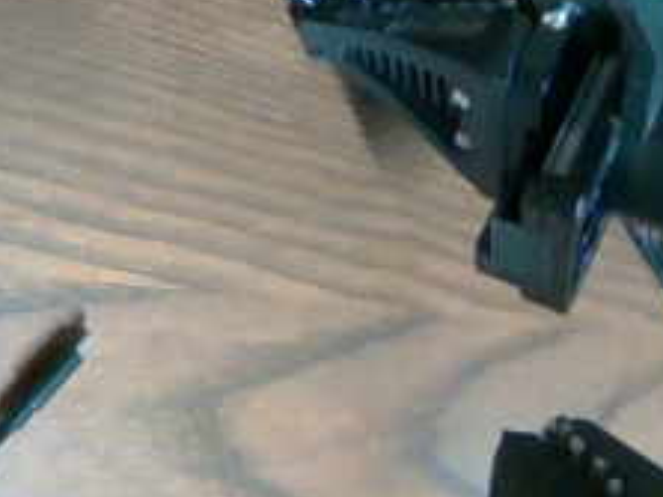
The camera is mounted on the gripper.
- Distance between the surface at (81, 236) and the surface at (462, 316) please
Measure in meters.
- Approximately 0.160 meters.
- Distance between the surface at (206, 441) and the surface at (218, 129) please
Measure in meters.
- Approximately 0.095 meters.
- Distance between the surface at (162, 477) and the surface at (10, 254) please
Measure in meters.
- Approximately 0.085 meters.
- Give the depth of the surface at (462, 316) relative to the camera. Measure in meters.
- About 0.371 meters from the camera.
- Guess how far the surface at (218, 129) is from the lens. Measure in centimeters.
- About 29.0 centimeters from the camera.
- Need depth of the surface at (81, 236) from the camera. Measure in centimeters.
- 26.4 centimeters from the camera.
